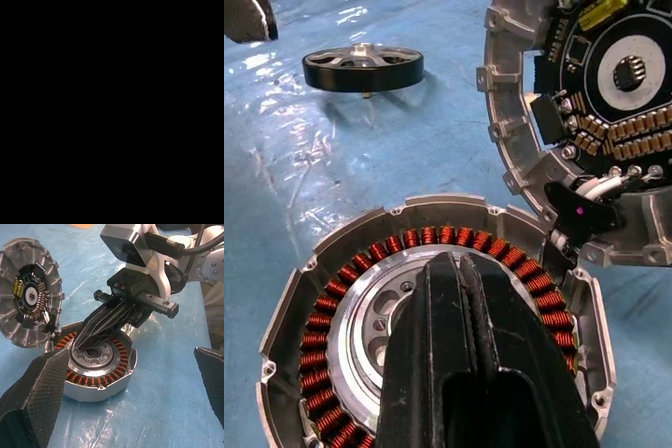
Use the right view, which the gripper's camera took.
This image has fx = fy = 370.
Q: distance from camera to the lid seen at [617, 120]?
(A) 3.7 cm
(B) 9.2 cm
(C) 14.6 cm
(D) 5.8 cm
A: B
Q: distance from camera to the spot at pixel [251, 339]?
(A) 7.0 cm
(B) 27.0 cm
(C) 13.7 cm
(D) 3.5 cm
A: C
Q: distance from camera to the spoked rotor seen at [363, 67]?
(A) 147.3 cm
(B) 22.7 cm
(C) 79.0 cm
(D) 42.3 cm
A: B
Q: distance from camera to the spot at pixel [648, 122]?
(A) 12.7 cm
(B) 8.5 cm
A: B
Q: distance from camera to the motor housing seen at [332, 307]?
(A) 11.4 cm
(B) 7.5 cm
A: A
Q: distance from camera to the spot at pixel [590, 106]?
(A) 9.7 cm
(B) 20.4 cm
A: A
